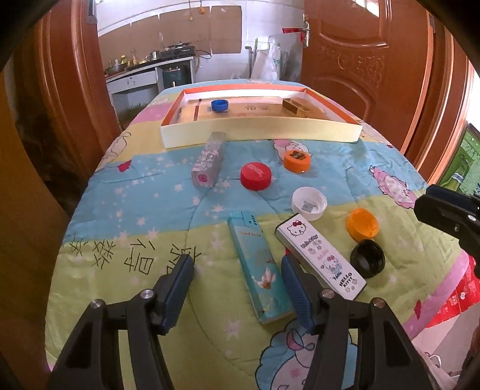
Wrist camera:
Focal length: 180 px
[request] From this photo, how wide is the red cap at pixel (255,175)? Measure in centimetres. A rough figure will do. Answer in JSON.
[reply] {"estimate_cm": 3}
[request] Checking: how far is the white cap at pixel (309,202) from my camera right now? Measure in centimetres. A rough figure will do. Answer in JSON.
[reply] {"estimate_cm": 15}
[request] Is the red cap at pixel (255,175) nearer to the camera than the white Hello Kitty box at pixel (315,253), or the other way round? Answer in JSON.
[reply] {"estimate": "white Hello Kitty box"}
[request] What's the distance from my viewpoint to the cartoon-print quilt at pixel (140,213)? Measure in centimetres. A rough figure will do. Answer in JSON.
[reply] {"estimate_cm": 15}
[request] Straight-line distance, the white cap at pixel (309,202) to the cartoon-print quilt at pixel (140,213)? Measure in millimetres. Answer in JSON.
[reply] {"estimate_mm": 150}
